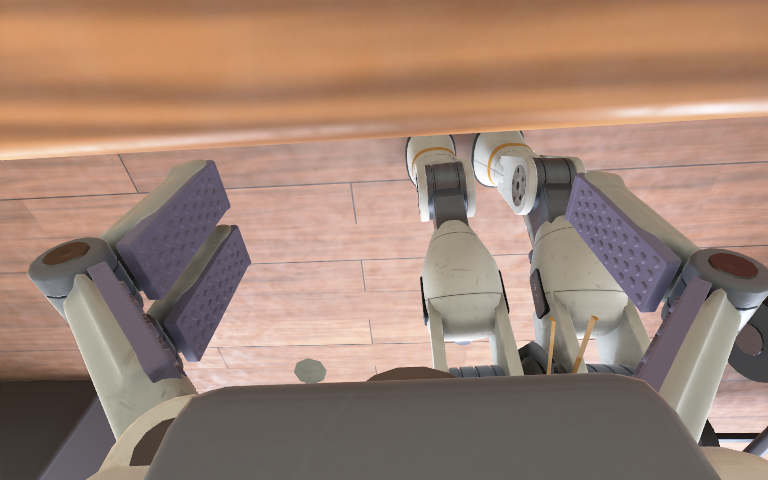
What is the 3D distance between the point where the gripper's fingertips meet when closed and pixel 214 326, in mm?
73

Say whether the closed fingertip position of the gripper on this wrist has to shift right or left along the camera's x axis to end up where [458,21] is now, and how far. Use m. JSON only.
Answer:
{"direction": "right", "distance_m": 0.027}

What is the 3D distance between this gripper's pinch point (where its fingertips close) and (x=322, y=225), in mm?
1008

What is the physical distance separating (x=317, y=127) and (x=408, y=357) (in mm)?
1403

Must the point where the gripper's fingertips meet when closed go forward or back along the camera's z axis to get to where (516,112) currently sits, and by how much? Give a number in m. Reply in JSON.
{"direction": "forward", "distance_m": 0.048}

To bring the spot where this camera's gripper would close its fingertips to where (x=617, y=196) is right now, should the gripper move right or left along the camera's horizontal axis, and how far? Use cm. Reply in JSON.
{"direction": "right", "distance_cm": 6.4}

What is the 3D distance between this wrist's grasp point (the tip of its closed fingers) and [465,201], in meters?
0.449

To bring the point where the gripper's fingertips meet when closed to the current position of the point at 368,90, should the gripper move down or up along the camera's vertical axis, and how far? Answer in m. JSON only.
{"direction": "up", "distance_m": 0.059}

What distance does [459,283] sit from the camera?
17.38 inches

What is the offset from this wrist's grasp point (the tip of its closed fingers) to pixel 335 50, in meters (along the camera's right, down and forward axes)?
(-0.027, -0.074, 0.034)

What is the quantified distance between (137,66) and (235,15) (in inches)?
2.19

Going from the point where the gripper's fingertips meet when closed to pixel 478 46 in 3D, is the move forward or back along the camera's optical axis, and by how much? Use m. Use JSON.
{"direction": "forward", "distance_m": 0.031}

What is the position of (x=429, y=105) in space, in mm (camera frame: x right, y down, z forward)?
(22, -66, 179)

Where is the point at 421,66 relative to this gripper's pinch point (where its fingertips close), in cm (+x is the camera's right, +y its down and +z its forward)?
(1.2, -6.8, 3.7)

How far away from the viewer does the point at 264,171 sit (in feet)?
3.354

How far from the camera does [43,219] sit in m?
1.140

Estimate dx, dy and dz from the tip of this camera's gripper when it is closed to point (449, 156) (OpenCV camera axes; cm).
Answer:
(12.4, -15.2, 58.9)

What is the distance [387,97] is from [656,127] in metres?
1.032

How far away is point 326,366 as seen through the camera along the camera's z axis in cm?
152.9

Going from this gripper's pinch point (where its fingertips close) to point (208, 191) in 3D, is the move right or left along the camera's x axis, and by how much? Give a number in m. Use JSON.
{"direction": "left", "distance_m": 0.061}
